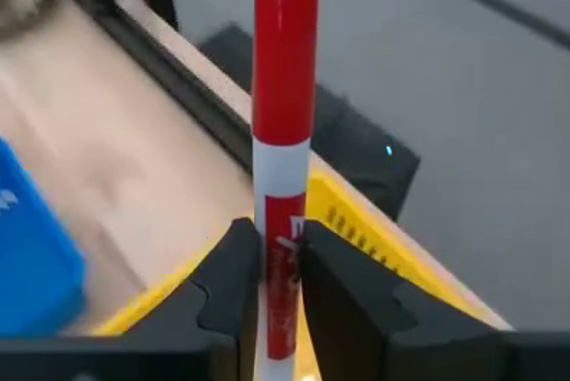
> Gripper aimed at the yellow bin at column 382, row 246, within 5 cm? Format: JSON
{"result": false}
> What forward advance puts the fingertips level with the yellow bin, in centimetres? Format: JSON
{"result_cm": 10.0}
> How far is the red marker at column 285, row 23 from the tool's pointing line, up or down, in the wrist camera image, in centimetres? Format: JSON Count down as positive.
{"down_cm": -4.9}
